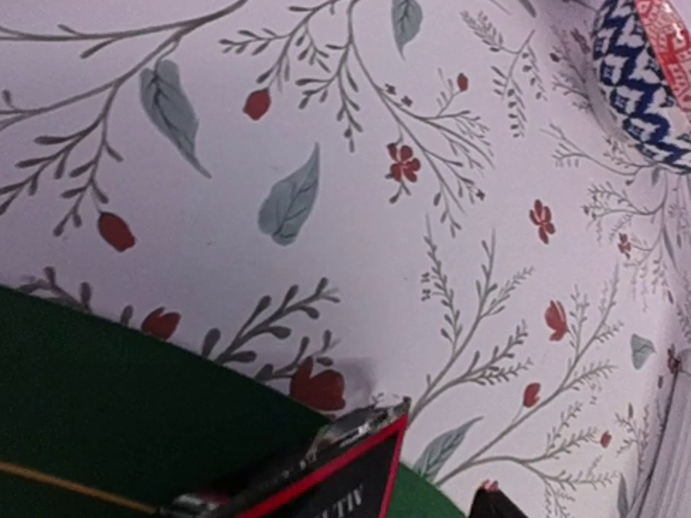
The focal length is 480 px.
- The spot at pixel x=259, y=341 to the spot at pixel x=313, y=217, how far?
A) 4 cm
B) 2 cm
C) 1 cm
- A)
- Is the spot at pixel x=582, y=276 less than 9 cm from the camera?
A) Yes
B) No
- B)
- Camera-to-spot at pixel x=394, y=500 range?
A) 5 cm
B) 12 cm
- B)
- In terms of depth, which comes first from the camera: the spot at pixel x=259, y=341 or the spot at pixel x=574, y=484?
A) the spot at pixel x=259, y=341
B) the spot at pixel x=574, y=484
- A)
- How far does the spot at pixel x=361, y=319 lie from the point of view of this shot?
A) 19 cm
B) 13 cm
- B)
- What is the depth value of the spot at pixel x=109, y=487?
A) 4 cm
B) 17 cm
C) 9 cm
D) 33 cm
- C)
